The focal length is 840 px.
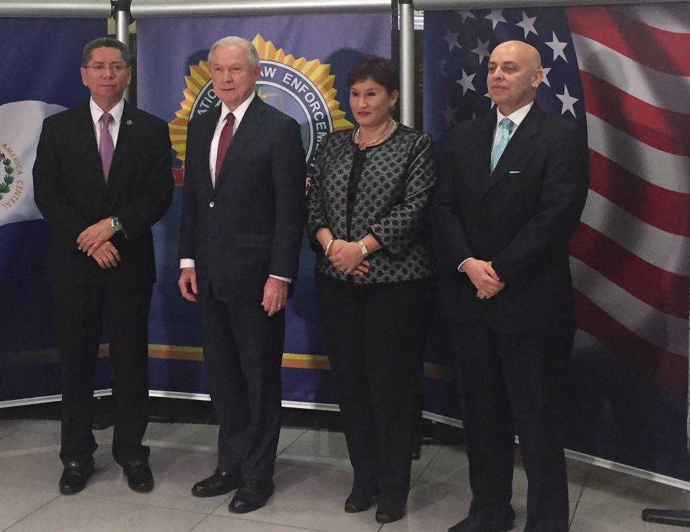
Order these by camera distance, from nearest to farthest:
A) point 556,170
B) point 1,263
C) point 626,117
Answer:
point 556,170 → point 626,117 → point 1,263

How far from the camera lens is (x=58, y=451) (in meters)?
3.74

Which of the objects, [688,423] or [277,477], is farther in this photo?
[277,477]

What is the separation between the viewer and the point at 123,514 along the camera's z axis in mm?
3086

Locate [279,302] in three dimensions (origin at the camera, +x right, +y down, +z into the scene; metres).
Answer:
(-0.23, 0.13, 3.02)

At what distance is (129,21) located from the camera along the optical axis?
12.8 feet

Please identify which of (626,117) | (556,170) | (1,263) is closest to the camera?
(556,170)

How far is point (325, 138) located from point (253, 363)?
0.88m

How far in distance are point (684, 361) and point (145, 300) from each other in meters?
2.06

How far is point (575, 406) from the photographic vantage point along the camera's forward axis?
337 centimetres

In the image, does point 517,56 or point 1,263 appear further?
point 1,263

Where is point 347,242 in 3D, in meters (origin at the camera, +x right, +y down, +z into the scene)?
(0.01, -0.08, 2.90)

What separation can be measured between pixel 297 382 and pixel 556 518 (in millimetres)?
1500

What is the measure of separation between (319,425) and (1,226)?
1.77 m

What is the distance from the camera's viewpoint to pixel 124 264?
10.6 ft

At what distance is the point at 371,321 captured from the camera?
2.94 metres

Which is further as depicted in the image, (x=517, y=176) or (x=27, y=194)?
(x=27, y=194)

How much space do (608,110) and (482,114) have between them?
1.64 feet

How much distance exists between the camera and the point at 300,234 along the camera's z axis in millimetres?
3018

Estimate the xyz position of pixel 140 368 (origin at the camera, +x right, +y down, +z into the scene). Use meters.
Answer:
(-0.81, 0.41, 3.33)

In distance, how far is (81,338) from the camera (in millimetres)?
3273

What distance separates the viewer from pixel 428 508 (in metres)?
3.18

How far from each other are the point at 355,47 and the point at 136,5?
3.40ft
